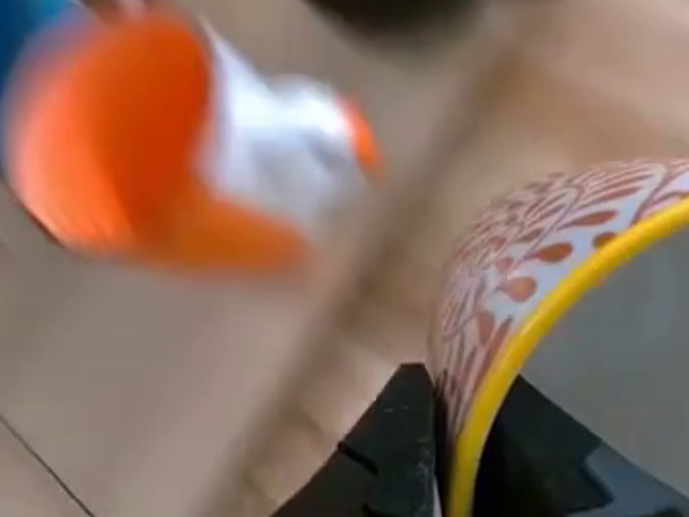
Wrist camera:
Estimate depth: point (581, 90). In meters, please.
It's 0.308 m away.

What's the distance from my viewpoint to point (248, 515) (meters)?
0.336 m or so.

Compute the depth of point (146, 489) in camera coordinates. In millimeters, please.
Depth: 311 mm.

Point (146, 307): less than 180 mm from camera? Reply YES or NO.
NO

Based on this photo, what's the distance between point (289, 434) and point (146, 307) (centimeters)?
~9.5 cm

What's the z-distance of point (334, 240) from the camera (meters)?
Point (334, 240) sits about 0.297 m away.

